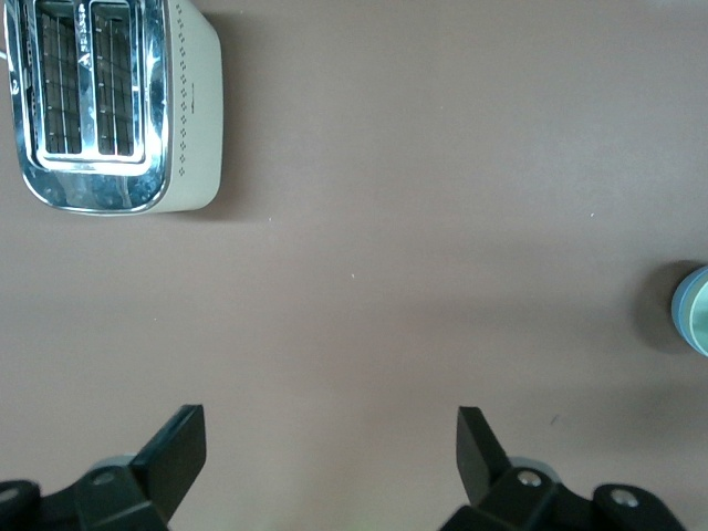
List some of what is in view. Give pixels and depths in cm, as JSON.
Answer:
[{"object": "table", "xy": [333, 441], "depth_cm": 65.3}]

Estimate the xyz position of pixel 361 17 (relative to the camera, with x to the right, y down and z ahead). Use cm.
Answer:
(0.5, -33.0, 55.4)

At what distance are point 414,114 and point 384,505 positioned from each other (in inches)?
23.08

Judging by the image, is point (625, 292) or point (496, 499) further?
point (625, 292)

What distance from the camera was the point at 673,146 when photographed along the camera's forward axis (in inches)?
22.58

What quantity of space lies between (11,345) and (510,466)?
2.518ft

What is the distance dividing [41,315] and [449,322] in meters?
0.601

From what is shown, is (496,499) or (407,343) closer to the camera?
(496,499)

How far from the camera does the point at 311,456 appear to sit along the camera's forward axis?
65.8 cm

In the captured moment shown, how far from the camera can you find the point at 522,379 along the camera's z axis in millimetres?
631

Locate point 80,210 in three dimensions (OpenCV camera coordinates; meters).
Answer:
(-0.281, -0.060, 0.430)

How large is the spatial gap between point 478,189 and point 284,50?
0.318m

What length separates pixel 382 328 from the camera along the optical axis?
2.040 feet

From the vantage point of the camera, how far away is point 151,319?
2.055 ft

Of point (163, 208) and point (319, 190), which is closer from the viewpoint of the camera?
point (163, 208)

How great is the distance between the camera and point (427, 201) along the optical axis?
1.939 feet

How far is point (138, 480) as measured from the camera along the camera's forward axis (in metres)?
0.113

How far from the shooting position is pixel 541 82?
22.19 inches
